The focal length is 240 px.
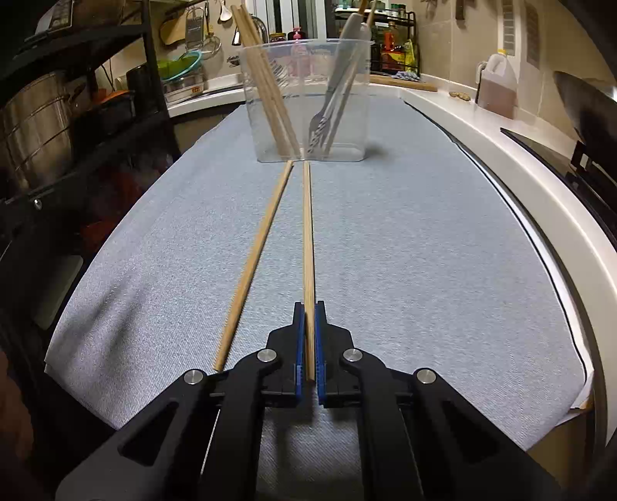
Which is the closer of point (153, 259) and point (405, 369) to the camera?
point (405, 369)

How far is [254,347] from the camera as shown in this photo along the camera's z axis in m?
0.123

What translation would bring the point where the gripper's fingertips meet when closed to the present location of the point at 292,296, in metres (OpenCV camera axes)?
(-0.011, -0.009, 0.018)

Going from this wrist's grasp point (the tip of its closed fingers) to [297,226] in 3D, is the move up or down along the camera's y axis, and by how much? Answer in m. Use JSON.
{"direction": "up", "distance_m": 0.058}

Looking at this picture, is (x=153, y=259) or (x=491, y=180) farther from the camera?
(x=491, y=180)

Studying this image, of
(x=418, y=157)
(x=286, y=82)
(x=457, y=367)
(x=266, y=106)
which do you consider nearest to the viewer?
(x=457, y=367)

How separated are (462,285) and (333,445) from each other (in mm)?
132

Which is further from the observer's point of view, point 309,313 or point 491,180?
point 491,180

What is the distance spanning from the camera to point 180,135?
0.727m

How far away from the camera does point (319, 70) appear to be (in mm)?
202

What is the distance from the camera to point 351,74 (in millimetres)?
202

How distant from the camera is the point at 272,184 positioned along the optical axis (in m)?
0.245

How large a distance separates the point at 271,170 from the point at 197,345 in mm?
215

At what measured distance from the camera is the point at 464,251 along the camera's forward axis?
0.163 metres

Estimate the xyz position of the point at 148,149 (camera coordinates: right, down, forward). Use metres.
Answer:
(-0.633, -0.408, 0.715)

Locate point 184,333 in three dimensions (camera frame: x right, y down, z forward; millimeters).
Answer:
(-78, 51, 129)

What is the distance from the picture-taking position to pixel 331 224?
19.3cm

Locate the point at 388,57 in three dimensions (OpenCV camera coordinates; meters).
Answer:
(0.367, -0.891, 0.758)

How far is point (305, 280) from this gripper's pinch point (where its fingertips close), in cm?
3.1

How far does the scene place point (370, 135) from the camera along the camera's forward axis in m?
0.343

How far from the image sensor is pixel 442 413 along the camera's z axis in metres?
0.048

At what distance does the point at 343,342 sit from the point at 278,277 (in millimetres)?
79

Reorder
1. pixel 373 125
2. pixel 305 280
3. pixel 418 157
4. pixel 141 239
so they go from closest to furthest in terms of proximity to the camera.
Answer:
pixel 305 280 → pixel 141 239 → pixel 418 157 → pixel 373 125

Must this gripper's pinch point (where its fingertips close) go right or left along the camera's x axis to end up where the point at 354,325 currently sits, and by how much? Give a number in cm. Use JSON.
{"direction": "right", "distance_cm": 2.6}

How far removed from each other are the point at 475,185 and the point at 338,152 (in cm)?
17.9

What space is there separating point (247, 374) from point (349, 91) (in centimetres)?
27.7

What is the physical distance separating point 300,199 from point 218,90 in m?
1.185
